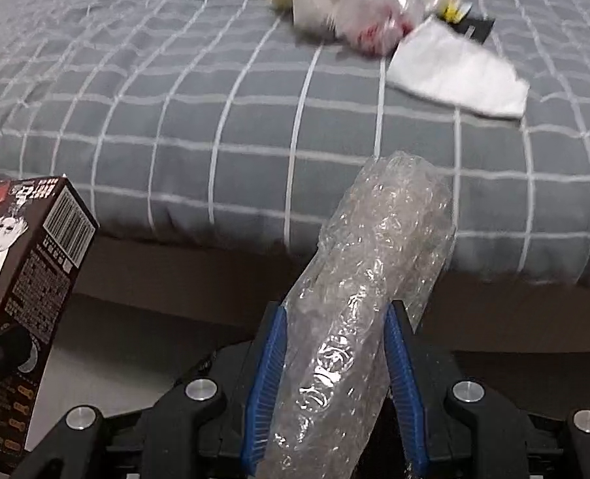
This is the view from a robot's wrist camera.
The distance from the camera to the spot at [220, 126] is 24.8 centimeters.
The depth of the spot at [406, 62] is 23.9 centimeters.
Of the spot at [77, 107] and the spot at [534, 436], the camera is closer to the spot at [534, 436].
